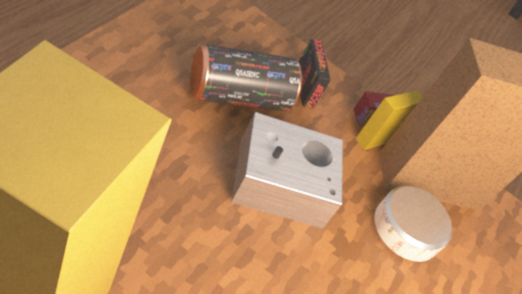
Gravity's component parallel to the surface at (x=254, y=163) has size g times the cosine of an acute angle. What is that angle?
Roughly 90°

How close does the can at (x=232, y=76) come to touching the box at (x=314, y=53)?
Roughly 1.0in

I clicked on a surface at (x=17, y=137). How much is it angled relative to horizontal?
Roughly 0°

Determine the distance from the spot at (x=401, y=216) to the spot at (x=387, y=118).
Roughly 4.8in

